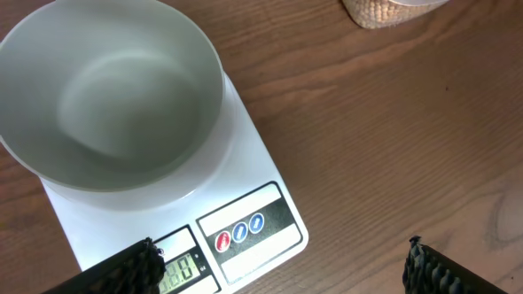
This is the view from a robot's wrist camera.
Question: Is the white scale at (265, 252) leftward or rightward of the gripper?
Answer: Left

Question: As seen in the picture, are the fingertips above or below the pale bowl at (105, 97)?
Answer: Below

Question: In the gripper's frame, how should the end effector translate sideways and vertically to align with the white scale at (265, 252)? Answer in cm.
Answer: 1.5 centimeters to the left and 9.1 centimeters down

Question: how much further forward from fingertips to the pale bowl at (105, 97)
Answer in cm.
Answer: 12.4 centimeters

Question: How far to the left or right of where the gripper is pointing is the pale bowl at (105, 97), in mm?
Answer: 123 millimeters to the left

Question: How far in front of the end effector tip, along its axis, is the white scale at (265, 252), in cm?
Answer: 9.8 centimeters

